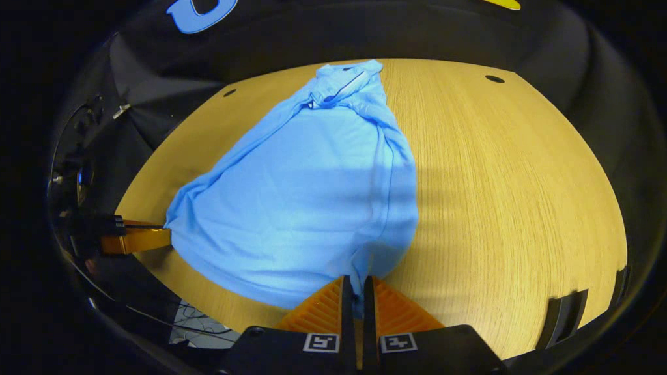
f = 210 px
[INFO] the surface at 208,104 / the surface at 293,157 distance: 58.8 cm
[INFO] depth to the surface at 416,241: 16.3 cm
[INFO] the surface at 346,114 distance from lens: 31.5 cm
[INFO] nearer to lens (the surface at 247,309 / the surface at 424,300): The surface at 424,300
